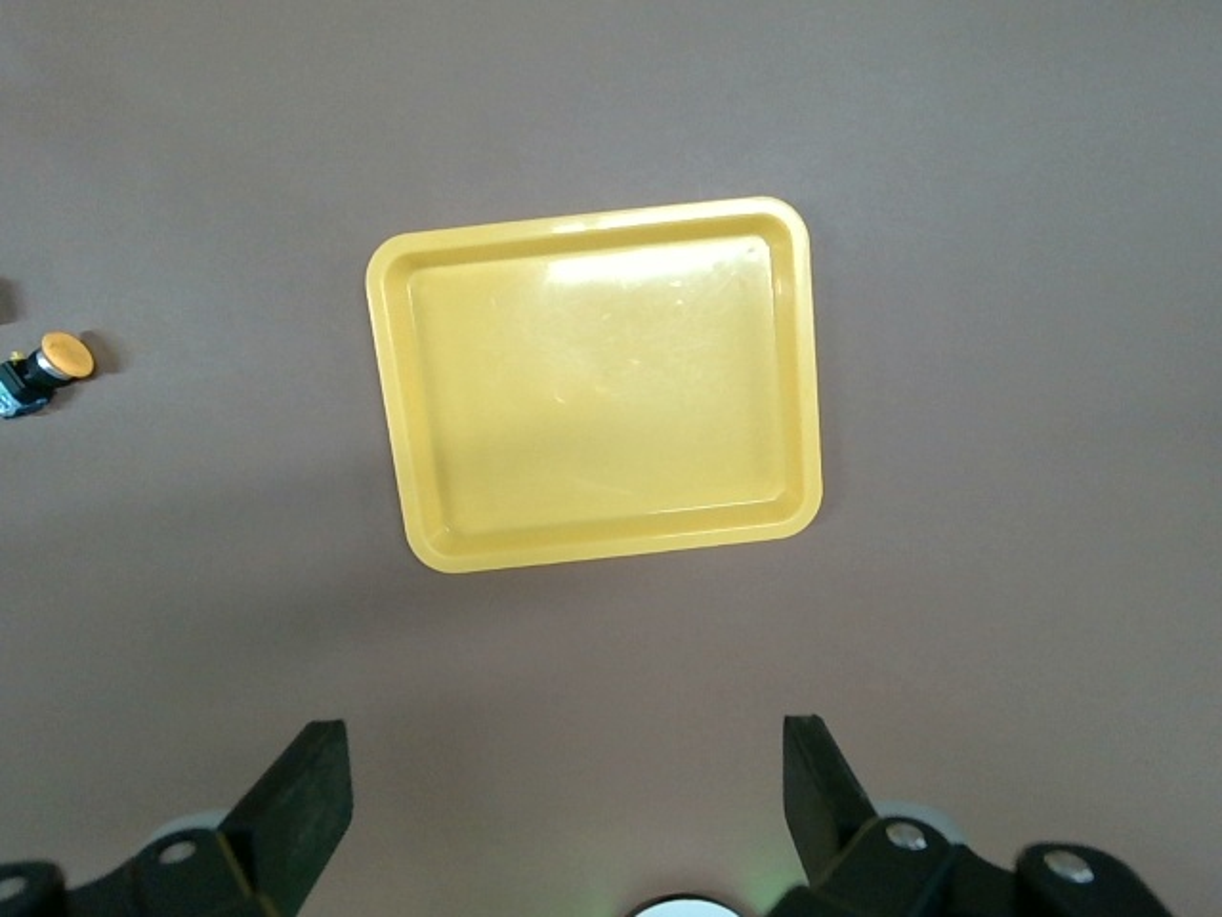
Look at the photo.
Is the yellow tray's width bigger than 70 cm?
no
